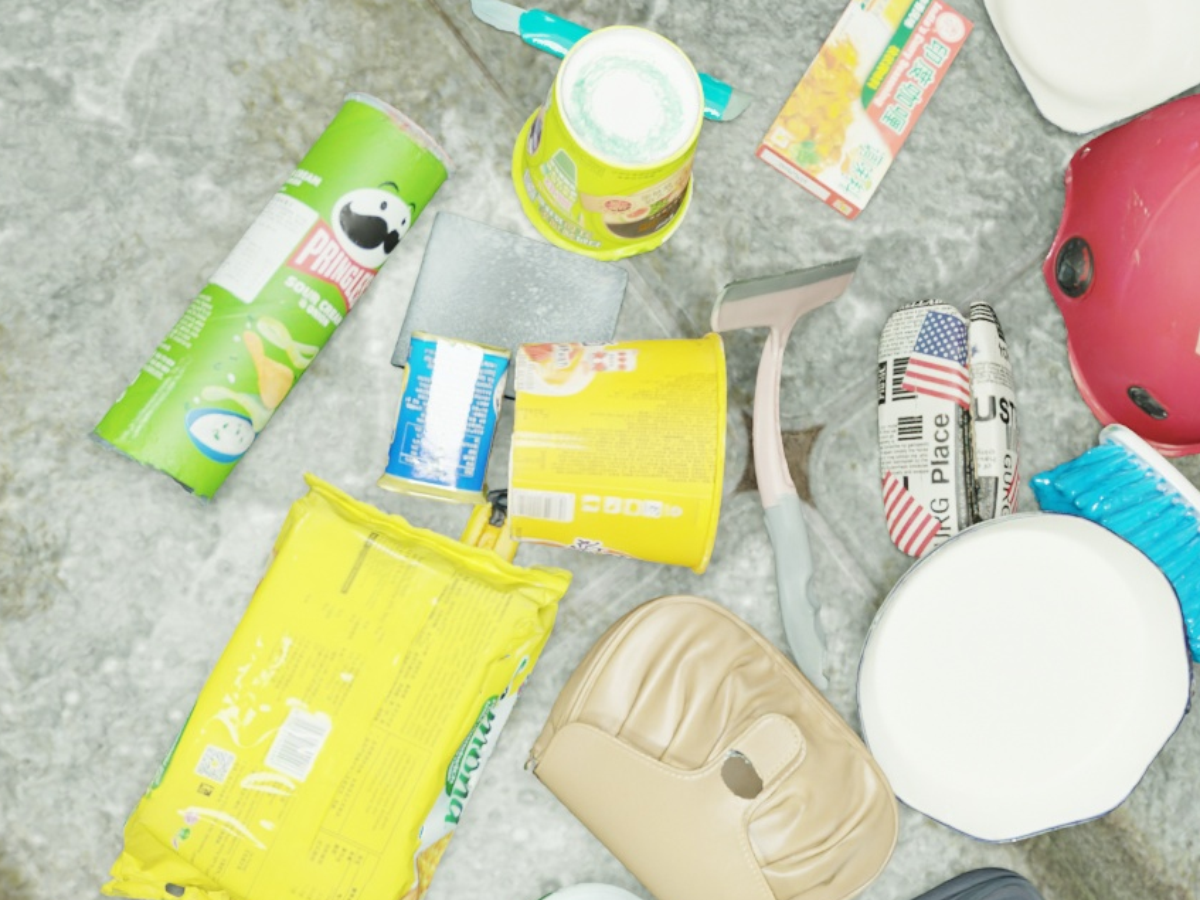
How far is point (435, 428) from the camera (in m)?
0.678
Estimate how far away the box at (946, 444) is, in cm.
82.3
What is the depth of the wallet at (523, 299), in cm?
77.3
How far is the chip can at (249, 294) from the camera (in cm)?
71.5
